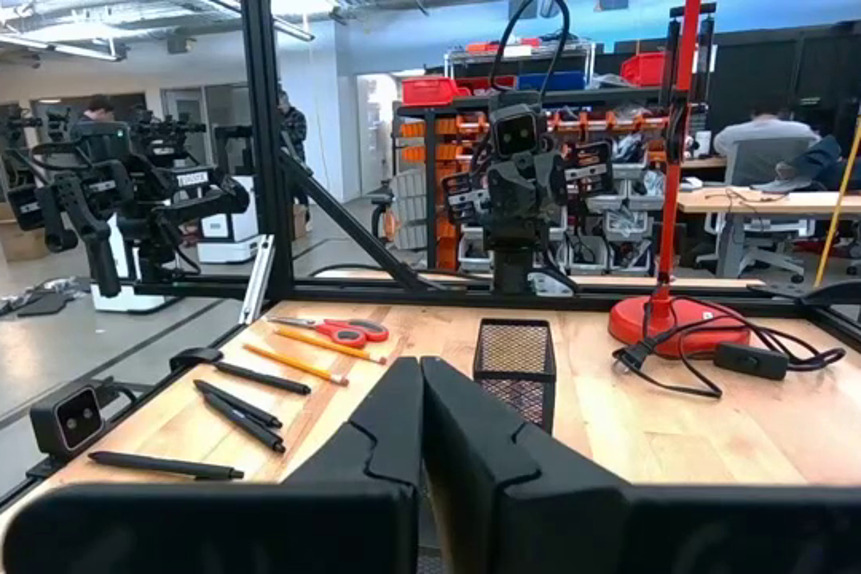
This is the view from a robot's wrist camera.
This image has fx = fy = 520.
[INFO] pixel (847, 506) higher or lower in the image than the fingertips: lower
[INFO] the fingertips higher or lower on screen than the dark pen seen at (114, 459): higher
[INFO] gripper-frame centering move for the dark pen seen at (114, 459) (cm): 22 left, 22 down
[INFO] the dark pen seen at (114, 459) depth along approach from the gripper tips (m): 0.25
